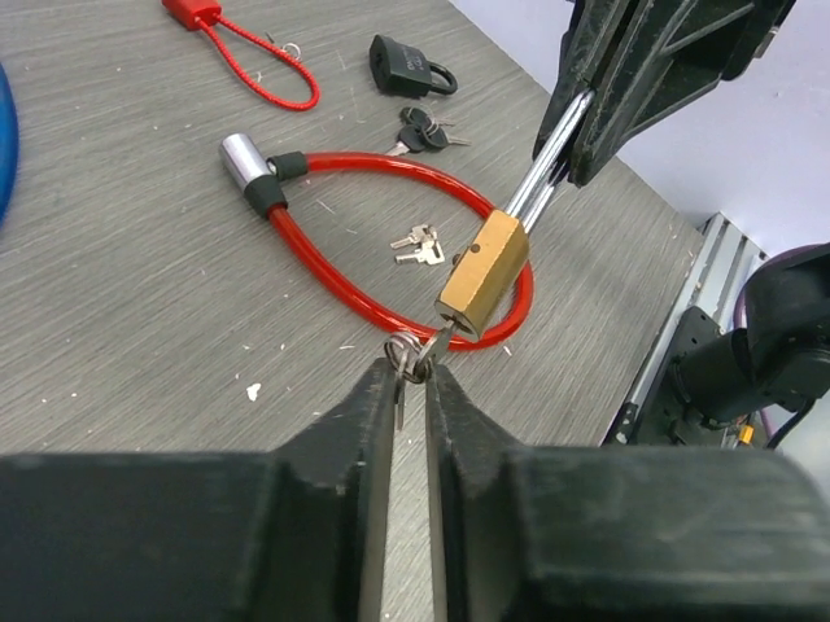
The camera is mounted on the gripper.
Prompt: What does the small black padlock measure lengthwise? (Unit: m) A rough figure will do. Digits only.
Response: 0.09

Prompt: depth from camera for the small black padlock
(Unit: m) A rough figure will do. Digits only.
Response: 0.46

Prompt: Along the viewing direction, how far away is the key @ (410,143)? (Unit: m) A rough figure will do. Digits only.
Response: 0.44

Prompt: How distant is the small black padlock @ (402,70) from the key @ (410,143)? (Unit: m) A rough figure will do. Digits only.
Response: 0.07

